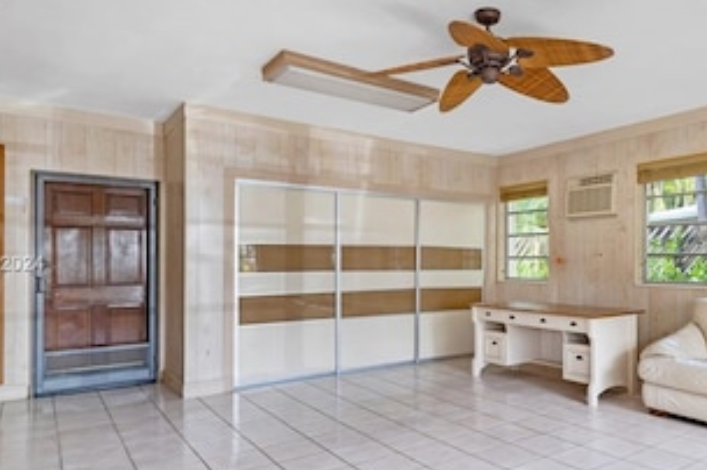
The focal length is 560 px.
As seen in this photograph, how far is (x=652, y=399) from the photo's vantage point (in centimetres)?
372

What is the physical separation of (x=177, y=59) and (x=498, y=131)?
2888 millimetres

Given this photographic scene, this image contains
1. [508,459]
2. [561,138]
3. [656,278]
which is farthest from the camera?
[561,138]

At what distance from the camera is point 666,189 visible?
4682 mm

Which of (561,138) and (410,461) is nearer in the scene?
(410,461)

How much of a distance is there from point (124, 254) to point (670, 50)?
5.47m

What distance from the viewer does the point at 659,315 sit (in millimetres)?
4600

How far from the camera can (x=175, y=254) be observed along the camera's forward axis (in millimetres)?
5642

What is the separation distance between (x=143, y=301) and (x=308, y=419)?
8.84 feet

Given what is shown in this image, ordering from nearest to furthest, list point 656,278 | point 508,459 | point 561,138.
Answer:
point 508,459, point 656,278, point 561,138

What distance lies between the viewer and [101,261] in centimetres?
644

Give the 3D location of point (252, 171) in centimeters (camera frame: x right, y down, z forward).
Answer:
(-80, -56, 547)

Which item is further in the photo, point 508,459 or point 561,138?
point 561,138

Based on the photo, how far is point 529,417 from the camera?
12.9ft

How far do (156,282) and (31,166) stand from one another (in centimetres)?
136

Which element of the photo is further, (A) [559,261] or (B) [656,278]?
(A) [559,261]

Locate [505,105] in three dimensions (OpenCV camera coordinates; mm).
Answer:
(1318, -1080, 4601)

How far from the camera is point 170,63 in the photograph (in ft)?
14.0

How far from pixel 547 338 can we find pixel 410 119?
8.59 ft

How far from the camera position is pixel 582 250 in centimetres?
545

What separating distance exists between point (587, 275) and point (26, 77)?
4920mm

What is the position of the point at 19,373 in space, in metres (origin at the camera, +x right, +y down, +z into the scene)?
(-2.62, 1.18, 5.43)

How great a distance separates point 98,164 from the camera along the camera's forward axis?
18.8 ft
